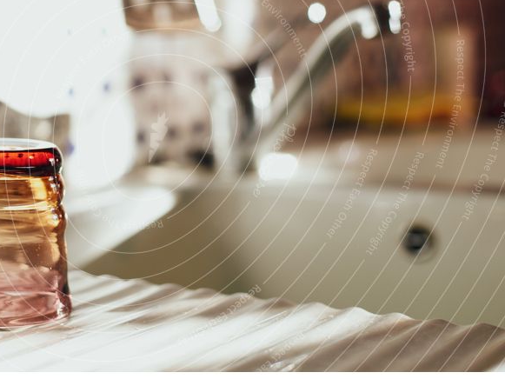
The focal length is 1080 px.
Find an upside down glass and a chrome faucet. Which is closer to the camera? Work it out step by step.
Upside down glass: pixel (1, 235), depth: about 58.5 cm
Chrome faucet: pixel (289, 102), depth: about 84.0 cm
Compare the depths: 58.5 < 84.0
Closer: upside down glass
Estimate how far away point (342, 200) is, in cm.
82.2
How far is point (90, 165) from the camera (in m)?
0.825
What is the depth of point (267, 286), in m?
0.809
